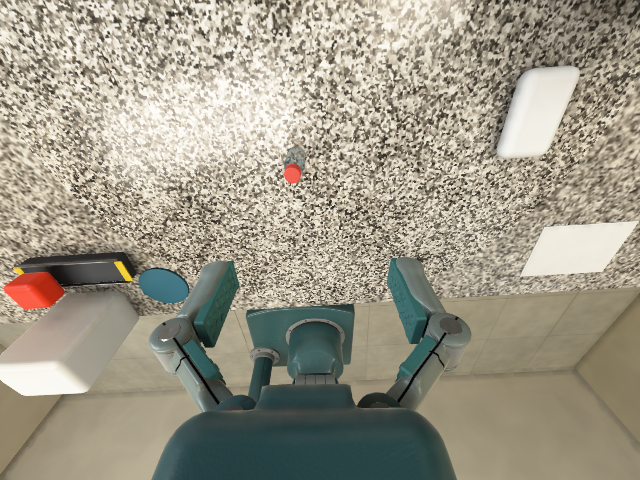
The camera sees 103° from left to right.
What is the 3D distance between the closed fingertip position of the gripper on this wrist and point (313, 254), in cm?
40.8

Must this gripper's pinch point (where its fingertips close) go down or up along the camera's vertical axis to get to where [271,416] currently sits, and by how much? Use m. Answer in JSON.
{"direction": "down", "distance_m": 0.022}

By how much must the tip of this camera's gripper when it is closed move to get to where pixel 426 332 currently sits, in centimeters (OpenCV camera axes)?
(4.0, 1.7, -3.2)

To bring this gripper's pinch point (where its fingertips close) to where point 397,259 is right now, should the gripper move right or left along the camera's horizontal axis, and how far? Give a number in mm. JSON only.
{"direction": "right", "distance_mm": 38}

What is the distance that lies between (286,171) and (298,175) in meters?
0.02

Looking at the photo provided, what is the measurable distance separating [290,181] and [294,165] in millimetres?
21

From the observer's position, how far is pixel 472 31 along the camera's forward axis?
1.081 ft

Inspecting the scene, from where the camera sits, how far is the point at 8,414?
2074 mm

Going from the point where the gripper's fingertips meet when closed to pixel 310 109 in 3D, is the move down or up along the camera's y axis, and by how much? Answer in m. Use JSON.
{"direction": "up", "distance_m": 0.207}

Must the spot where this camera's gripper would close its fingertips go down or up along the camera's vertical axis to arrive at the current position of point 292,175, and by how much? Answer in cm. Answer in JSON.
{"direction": "up", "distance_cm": 9.9}

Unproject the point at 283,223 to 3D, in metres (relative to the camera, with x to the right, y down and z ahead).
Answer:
(-0.069, -0.031, 0.484)

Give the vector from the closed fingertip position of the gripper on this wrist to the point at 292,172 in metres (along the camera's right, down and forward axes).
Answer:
(-0.032, -0.102, 0.213)

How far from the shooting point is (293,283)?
0.57 m

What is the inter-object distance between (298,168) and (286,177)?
20 millimetres

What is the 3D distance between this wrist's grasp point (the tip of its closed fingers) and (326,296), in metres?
0.49

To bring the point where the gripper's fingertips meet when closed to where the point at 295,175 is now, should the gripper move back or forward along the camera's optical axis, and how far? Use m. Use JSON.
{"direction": "forward", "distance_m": 0.215}

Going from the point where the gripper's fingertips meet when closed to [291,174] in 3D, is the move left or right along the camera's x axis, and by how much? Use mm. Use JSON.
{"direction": "left", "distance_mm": 34}

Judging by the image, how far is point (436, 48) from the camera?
339mm

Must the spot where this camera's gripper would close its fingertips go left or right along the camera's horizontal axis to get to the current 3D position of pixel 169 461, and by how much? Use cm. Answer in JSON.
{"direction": "left", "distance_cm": 2.4}

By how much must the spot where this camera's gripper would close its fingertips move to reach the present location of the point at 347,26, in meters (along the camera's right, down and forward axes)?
(0.039, -0.286, 0.205)
